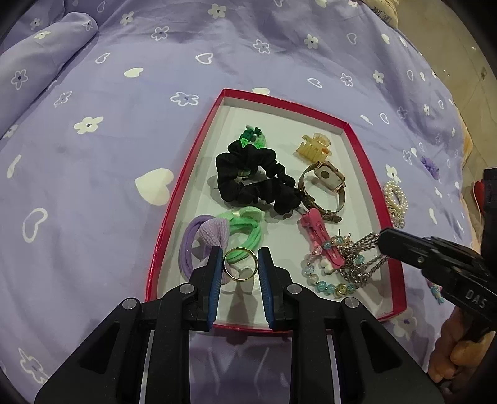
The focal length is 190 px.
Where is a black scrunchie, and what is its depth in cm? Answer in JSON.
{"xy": [276, 190], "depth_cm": 15.9}
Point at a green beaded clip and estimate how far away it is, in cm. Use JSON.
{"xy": [254, 136], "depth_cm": 22.1}
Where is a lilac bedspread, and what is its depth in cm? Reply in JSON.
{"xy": [92, 159], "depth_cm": 15.5}
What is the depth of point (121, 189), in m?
0.15
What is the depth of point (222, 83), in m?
0.28
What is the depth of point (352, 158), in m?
0.24
